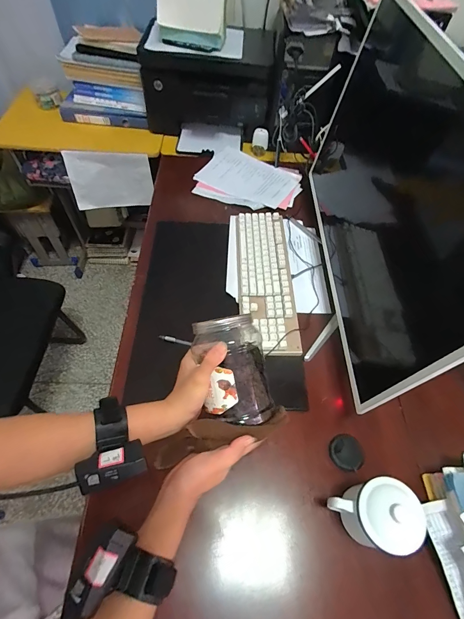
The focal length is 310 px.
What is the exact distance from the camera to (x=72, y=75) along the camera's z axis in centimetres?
105.3

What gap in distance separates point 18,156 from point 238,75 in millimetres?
787

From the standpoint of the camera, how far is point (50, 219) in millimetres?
1442

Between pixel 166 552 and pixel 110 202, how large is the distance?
3.908ft

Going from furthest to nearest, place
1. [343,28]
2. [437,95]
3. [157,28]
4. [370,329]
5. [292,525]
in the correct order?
1. [437,95]
2. [157,28]
3. [343,28]
4. [370,329]
5. [292,525]

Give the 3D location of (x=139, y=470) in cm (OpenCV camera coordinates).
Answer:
(-9.9, 17.2, 33.2)

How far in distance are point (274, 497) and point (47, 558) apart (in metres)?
0.417

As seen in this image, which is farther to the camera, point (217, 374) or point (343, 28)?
point (343, 28)

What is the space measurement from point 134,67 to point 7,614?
1.310 m

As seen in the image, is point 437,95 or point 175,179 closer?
point 175,179

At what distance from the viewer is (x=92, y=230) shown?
166.2cm

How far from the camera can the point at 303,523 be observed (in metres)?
0.539

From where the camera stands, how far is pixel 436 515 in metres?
0.518

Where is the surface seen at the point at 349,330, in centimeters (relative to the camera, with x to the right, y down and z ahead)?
(28.5, 5.3, 76.2)

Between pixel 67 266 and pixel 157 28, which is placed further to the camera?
pixel 67 266

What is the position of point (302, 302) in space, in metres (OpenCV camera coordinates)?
(0.210, -0.017, 0.938)

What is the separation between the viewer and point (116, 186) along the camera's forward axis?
117.8cm

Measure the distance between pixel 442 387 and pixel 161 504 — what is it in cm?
57.9

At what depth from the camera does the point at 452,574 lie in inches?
18.96

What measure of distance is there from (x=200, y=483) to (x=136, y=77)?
1.204 metres

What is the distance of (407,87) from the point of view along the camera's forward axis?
43.09 inches

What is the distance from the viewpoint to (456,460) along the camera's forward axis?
555 mm

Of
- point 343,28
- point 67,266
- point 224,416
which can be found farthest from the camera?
point 67,266
